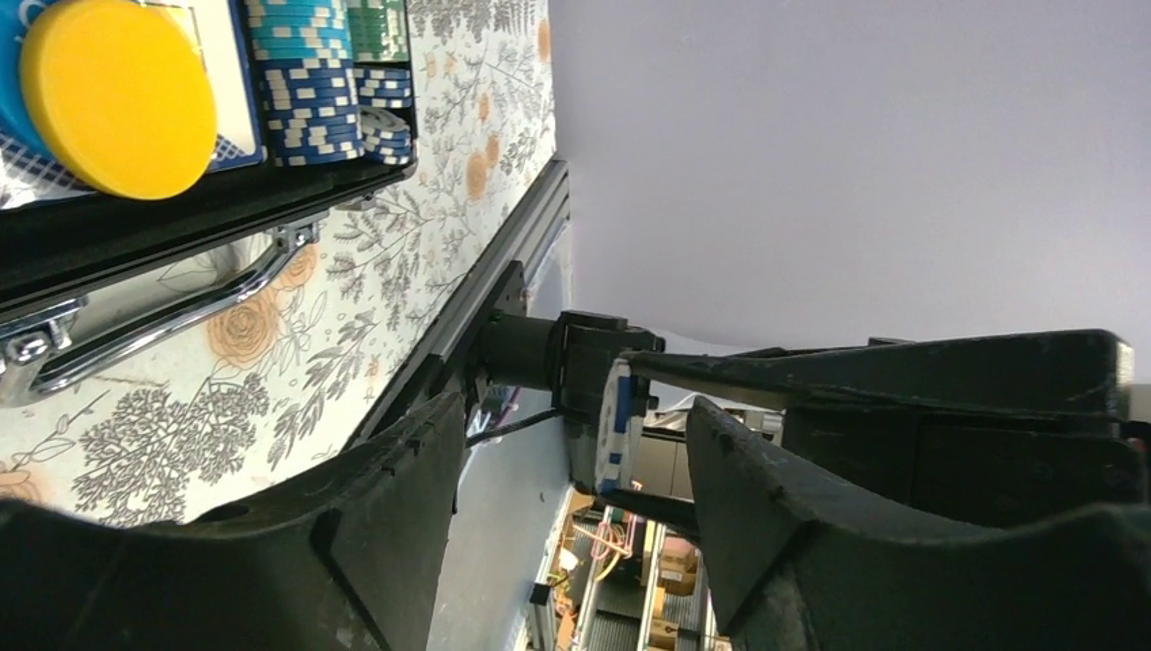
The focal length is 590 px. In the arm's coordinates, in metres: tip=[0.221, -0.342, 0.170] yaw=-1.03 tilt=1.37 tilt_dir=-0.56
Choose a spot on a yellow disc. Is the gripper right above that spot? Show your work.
Yellow disc: at (113, 77)
Going straight down, the gripper lands at: (92, 346)
Offset right in the image ~ 0.003 m
Offset up in the image ~ 0.077 m
Image right, in the arm's axes = (cos(yaw), sin(yaw)) = (cos(-1.03), sin(-1.03)) = (0.515, -0.857)
Image up, in the arm's axes = (-sin(yaw), cos(yaw)) = (0.857, 0.515)
Move = offset right * image right + offset up * image up = 0.003 * (0.515, -0.857) + 0.077 * (0.857, 0.515) = (0.068, 0.037) m
New position = tip + move = (0.221, -0.342) + (0.068, 0.037) = (0.289, -0.305) m
Distance to move = sqrt(0.068**2 + 0.037**2) = 0.077 m
Lined up (within 0.02 m)? 0.077 >= 0.02, so no
